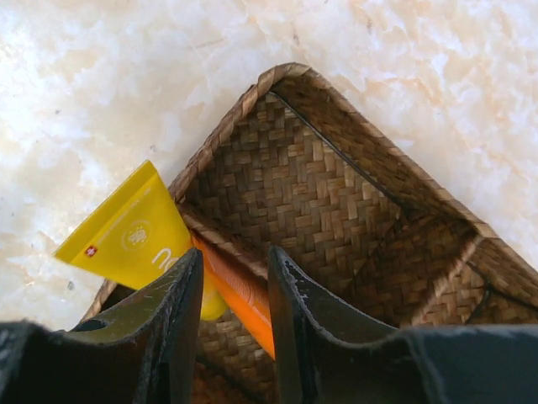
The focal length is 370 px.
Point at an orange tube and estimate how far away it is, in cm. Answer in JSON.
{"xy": [240, 288], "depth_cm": 18.8}
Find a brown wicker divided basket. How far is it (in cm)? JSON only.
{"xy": [298, 181], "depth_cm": 26.4}
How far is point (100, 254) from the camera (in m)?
0.134
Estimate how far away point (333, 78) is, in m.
0.261
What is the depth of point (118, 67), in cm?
23.5
